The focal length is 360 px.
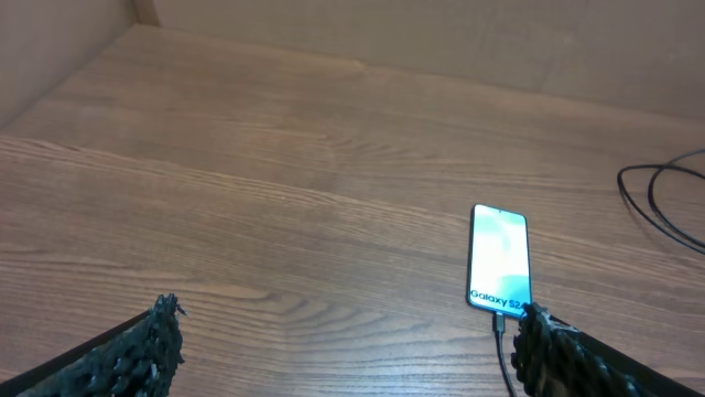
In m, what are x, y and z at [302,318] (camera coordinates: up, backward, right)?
(-0.130, -0.392, -0.056)

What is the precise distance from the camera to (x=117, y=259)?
0.414m

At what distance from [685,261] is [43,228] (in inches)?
33.22

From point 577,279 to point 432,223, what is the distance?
0.647 feet

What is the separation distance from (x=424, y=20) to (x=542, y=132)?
30.5 cm

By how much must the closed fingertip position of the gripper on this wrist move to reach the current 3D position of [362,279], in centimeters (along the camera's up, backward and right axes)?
(-6.3, -33.4, 1.2)

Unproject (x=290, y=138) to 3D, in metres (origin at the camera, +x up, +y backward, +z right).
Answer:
(0.097, -0.577, -0.101)

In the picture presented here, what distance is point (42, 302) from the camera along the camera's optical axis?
1.232ft

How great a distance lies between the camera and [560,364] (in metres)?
0.078

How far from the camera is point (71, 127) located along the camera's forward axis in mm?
545

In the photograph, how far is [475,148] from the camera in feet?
1.988

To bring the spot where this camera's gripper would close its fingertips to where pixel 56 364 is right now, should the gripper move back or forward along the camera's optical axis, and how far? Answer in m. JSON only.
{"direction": "back", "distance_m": 0.033}

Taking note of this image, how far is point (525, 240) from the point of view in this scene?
1.578 ft

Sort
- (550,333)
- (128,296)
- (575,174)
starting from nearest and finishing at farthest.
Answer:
1. (550,333)
2. (128,296)
3. (575,174)

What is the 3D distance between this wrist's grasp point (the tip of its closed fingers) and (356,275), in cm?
34.1

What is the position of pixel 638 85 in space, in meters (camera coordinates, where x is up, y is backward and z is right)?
(0.227, -0.708, 0.570)

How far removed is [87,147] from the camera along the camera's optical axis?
0.522 meters

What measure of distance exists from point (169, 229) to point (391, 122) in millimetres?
389

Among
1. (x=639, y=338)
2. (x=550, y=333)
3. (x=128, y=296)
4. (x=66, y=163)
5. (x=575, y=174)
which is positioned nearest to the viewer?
(x=550, y=333)

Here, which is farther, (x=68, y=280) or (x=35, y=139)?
(x=35, y=139)

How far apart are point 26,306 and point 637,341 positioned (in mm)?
676

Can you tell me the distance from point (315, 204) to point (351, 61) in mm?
392

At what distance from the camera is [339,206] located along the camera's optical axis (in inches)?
19.51

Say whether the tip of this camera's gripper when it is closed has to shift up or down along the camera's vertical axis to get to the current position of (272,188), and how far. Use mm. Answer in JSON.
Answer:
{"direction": "up", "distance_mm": 49}

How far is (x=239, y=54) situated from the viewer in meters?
0.723

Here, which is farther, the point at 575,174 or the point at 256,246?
the point at 575,174
